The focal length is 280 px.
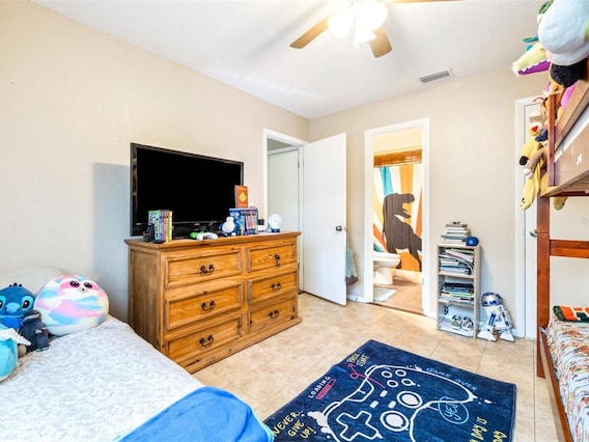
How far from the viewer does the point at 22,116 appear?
1648 millimetres

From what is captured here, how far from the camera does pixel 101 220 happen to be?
78.1 inches

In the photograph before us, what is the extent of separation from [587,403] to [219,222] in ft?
7.40

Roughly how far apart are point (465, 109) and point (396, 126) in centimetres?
67

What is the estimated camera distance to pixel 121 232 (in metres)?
2.09

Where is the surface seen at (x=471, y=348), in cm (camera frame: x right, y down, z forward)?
(147, 106, 236)

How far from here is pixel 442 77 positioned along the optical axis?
2.76m

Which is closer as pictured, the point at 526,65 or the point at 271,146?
the point at 526,65

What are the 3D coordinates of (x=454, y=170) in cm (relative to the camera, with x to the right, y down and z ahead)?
(166, -52, 293)

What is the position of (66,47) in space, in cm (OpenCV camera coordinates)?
(-154, -117, 182)

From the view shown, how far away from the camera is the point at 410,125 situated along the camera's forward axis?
3146mm

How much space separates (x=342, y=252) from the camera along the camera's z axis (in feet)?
10.9

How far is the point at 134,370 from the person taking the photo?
982mm

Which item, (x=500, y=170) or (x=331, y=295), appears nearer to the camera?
(x=500, y=170)

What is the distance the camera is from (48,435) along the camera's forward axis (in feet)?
2.24

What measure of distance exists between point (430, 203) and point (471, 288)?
0.93 meters

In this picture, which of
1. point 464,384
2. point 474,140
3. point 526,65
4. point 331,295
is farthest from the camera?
point 331,295

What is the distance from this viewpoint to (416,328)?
9.00ft

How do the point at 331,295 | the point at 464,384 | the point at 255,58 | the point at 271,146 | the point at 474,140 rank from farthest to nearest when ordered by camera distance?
the point at 271,146, the point at 331,295, the point at 474,140, the point at 255,58, the point at 464,384

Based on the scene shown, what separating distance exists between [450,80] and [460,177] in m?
0.99

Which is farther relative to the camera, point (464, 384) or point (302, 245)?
point (302, 245)

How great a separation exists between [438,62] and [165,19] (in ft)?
7.39

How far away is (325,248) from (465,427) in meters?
2.24
